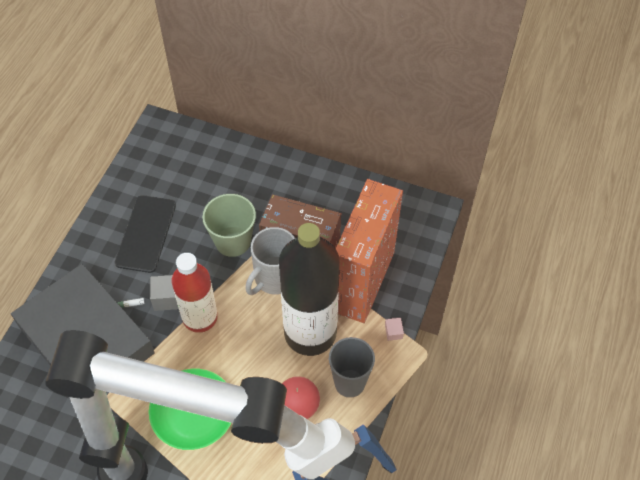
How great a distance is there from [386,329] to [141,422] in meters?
0.421

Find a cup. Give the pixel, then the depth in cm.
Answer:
(230,222), 158.2 cm

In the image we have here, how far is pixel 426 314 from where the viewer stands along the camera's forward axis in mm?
2274

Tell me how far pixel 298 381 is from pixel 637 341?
1.294m

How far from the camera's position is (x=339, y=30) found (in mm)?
1549

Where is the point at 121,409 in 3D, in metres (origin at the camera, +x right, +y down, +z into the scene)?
(-0.314, 0.268, 1.415)

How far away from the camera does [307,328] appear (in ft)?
4.517

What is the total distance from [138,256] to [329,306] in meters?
0.399

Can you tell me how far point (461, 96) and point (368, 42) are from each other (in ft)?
0.622

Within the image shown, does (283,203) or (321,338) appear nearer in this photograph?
(321,338)

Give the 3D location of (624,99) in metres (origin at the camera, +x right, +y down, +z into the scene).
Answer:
(0.944, -0.435, 2.770)

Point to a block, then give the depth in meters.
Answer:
(162,293), 1.476 meters

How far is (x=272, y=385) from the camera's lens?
1006mm

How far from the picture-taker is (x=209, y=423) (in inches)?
55.07

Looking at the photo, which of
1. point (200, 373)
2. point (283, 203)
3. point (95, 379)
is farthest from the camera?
point (283, 203)

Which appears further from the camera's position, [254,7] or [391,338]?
[254,7]

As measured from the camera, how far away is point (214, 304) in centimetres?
145.6

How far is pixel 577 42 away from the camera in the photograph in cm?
289.6

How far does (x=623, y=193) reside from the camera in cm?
258.4
